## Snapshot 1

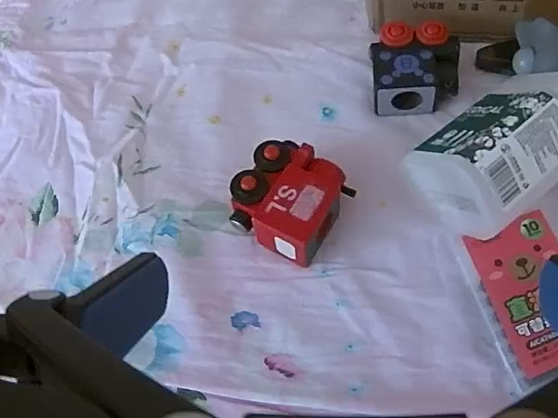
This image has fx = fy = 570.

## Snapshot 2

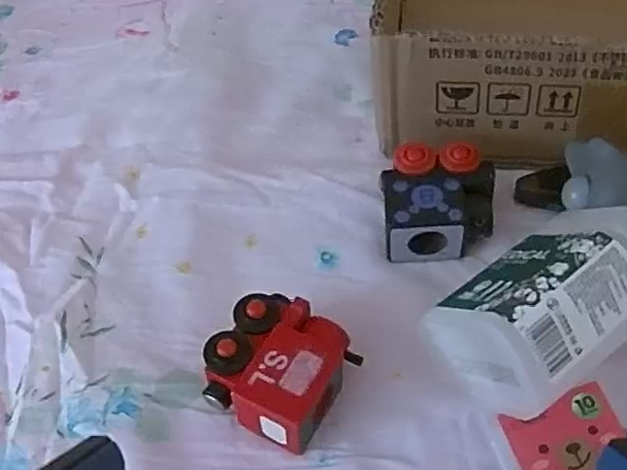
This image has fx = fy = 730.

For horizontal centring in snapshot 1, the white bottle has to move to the left.
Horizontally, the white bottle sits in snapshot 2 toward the right.
